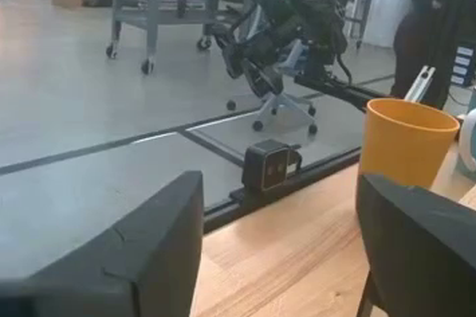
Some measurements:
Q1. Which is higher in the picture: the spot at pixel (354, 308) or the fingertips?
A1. In the picture, the fingertips appear higher than the spot at pixel (354, 308).

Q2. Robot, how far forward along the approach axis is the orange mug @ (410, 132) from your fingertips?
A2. I'd say 10.3 inches.

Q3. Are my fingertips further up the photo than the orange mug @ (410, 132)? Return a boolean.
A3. False.

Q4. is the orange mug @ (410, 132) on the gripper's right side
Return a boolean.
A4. true

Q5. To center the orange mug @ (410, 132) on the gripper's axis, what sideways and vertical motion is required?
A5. Move the gripper 5.6 inches right and 3.3 inches down.

